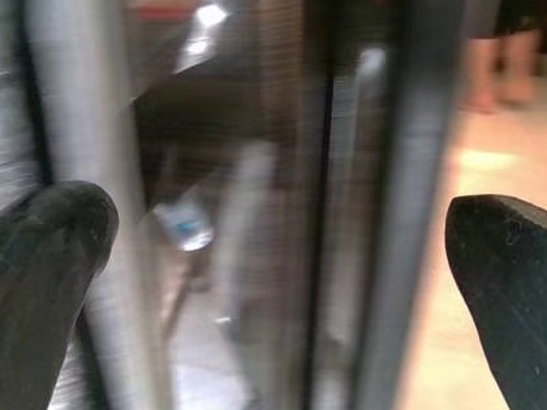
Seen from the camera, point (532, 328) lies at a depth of 7.7 cm.
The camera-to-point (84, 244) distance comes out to 8.5 cm.
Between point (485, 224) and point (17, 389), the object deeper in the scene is point (485, 224).
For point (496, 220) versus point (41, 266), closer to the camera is point (41, 266).
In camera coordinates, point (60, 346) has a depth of 7.9 cm.
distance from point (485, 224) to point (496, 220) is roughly 0.3 cm
